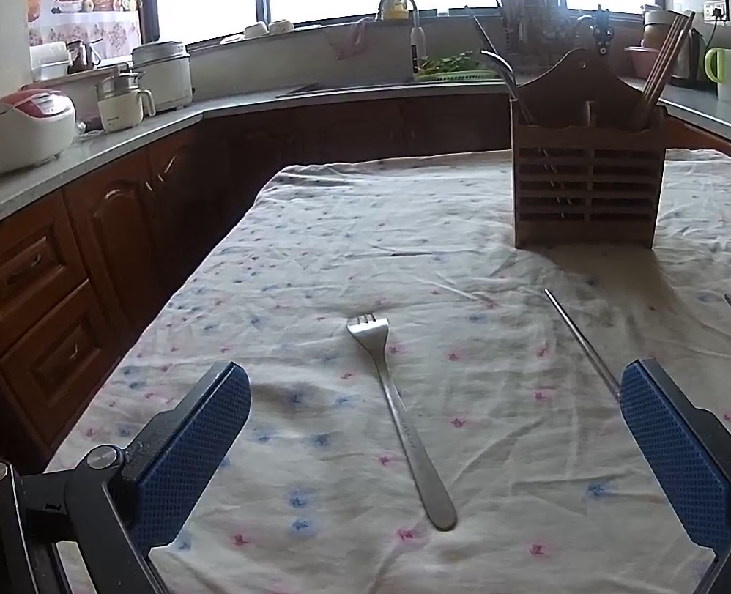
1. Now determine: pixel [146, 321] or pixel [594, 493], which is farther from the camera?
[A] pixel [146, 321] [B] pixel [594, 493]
[A]
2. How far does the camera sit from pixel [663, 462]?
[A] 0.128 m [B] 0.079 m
[B]
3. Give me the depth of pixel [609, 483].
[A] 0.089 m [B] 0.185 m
[B]
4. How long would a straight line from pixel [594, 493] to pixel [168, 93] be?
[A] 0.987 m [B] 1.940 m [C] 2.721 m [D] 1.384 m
[B]
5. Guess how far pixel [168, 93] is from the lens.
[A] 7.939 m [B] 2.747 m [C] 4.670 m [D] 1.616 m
[D]
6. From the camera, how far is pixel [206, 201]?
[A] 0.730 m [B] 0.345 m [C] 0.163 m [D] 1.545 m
[D]
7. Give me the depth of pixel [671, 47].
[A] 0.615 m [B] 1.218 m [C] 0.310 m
[C]
